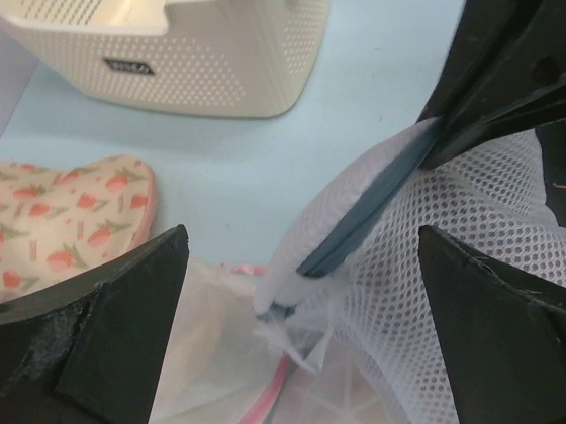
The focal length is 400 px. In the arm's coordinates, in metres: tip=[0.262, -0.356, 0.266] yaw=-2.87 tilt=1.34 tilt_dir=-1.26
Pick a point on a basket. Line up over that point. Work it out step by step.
Basket: at (205, 28)
Spot straight below the gripper: (301, 234)
Error right in the image ≈ -0.104 m
Error up in the image ≈ 0.226 m
Image right, in the arm's axes = (cos(yaw), sin(yaw)) = (cos(-2.87), sin(-2.87)) = (-0.963, -0.268)
Image up, in the arm's axes = (-sin(yaw), cos(yaw)) = (0.268, -0.963)
Move = error right * image right + error up * image up = -0.104 * (-0.963, -0.268) + 0.226 * (0.268, -0.963) = (0.161, -0.190) m
Target = tip + move = (0.262, -0.356) + (0.161, -0.190) = (0.423, -0.546) m
Distance to move = sqrt(0.161^2 + (-0.190)^2) = 0.249 m
Already lined up (within 0.02 m)? 0.249 >= 0.02, so no
